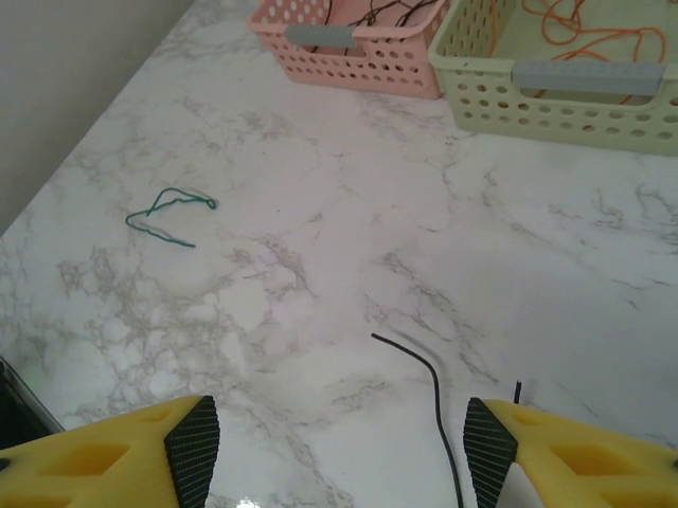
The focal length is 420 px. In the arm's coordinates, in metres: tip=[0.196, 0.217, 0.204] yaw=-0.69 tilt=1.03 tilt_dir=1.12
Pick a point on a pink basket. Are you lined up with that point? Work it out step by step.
Pink basket: at (379, 57)
Spot straight below the gripper: (460, 470)
Error right in the image ≈ -0.017 m
Error up in the image ≈ 0.319 m
Image right, in the arm's axes = (cos(yaw), sin(yaw)) = (cos(-0.69), sin(-0.69)) = (0.771, -0.637)
Image up, in the arm's axes = (-sin(yaw), cos(yaw)) = (0.637, 0.771)
Move = error right × image right + error up × image up = -0.017 × (0.771, -0.637) + 0.319 × (0.637, 0.771) = (0.190, 0.257) m
New position = tip + move = (0.196, 0.217) + (0.190, 0.257) = (0.386, 0.474) m
Distance to move = √(0.190² + 0.257²) = 0.320 m
Lined up (within 0.02 m)? 0.320 ≥ 0.02, so no
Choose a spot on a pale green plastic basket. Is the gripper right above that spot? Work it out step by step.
Pale green plastic basket: at (491, 92)
Spot straight below the gripper: (460, 470)
Error right in the image ≈ 0.062 m
Error up in the image ≈ 0.241 m
Image right, in the arm's axes = (cos(yaw), sin(yaw)) = (cos(-0.69), sin(-0.69)) = (0.771, -0.637)
Image up, in the arm's axes = (-sin(yaw), cos(yaw)) = (0.637, 0.771)
Move = error right × image right + error up × image up = 0.062 × (0.771, -0.637) + 0.241 × (0.637, 0.771) = (0.201, 0.146) m
New position = tip + move = (0.196, 0.217) + (0.201, 0.146) = (0.397, 0.363) m
Distance to move = √(0.201² + 0.146²) = 0.248 m
Lined up (within 0.02 m)? 0.248 ≥ 0.02, so no
